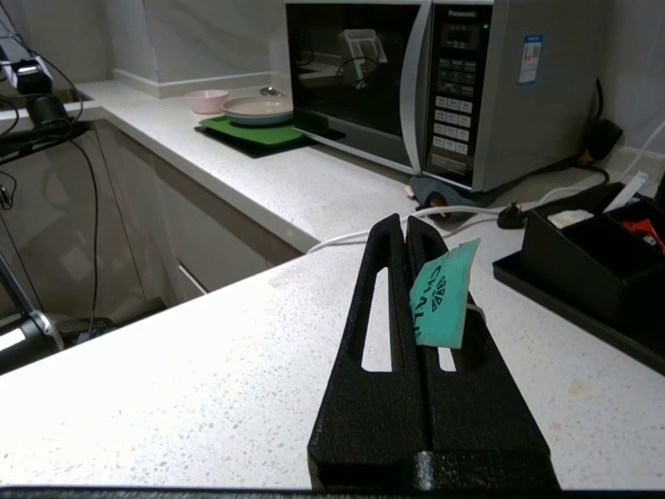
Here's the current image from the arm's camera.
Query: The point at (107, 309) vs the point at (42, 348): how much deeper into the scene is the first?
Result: 0.612m
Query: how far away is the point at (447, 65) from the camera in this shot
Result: 0.622m
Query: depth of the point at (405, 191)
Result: 0.747m
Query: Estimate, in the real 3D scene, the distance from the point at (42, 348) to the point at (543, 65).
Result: 1.158m
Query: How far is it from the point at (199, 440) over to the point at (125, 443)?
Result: 0.056m
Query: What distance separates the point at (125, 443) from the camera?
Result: 0.350m
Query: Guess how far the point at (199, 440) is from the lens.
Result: 0.349m
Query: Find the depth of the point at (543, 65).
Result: 0.646m
